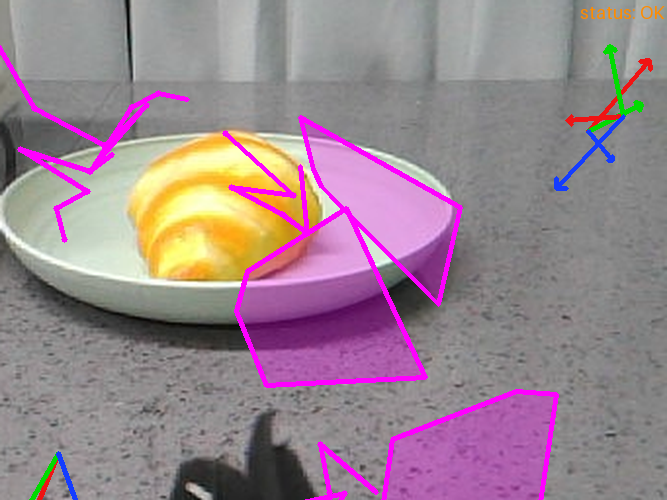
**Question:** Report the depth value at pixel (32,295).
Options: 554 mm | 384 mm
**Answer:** 384 mm

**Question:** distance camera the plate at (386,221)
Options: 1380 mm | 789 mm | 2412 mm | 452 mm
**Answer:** 452 mm

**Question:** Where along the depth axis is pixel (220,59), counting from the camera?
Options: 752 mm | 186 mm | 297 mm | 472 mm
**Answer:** 752 mm

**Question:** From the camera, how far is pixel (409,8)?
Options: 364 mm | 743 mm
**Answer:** 743 mm

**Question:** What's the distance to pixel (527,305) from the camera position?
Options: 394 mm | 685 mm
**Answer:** 394 mm

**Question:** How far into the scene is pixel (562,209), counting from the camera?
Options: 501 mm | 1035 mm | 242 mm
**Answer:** 501 mm

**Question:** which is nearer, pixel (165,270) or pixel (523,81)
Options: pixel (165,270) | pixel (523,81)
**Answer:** pixel (165,270)

